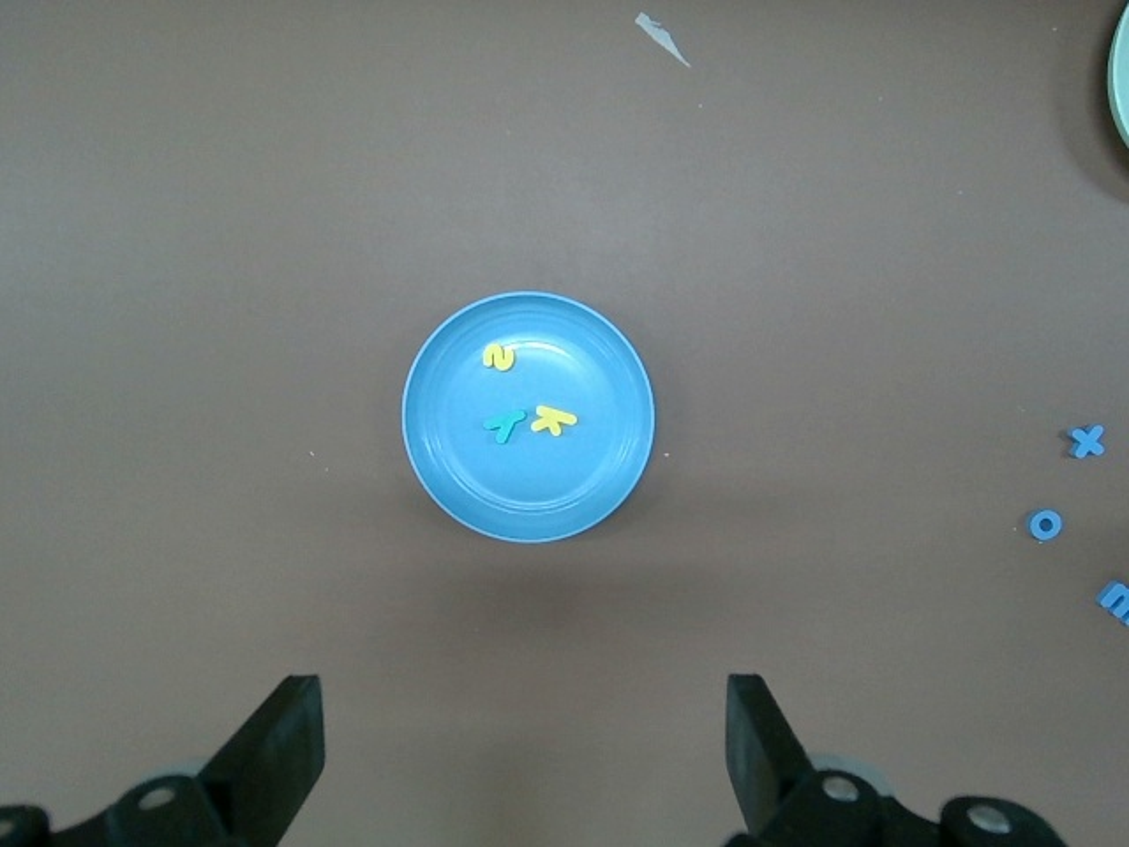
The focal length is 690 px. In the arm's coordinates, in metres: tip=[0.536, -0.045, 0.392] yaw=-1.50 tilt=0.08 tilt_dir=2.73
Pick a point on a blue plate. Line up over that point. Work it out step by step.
Blue plate: at (526, 392)
Where the gripper would land: (575, 431)
Offset right in the picture: about -0.038 m
Offset up in the picture: about 0.032 m
Picture right, in the arm's axes = (cos(yaw), sin(yaw)) = (cos(-1.50), sin(-1.50)) = (0.071, -0.997)
Picture up, in the arm's axes = (-sin(yaw), cos(yaw)) = (0.997, 0.071)
Move = offset right * picture right + offset up * picture up = -0.038 * (0.071, -0.997) + 0.032 * (0.997, 0.071) = (0.029, 0.040) m
New position = tip + move = (0.536, -0.045) + (0.029, 0.040) = (0.565, -0.005) m
Distance to move = sqrt(0.029^2 + 0.040^2) = 0.049 m
Lined up before moving (within 0.02 m)? 0.049 >= 0.02, so no
